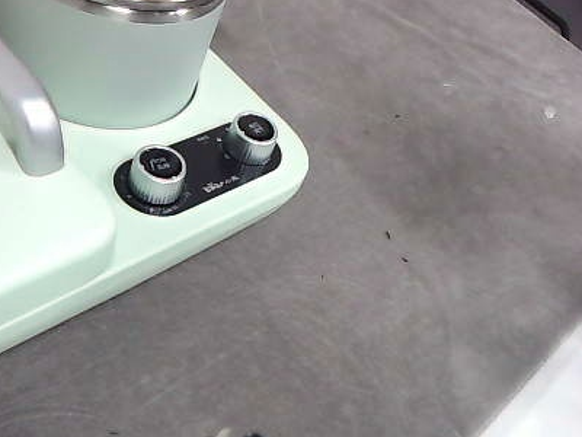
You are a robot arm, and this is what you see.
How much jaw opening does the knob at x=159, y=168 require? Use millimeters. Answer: ~33 mm.
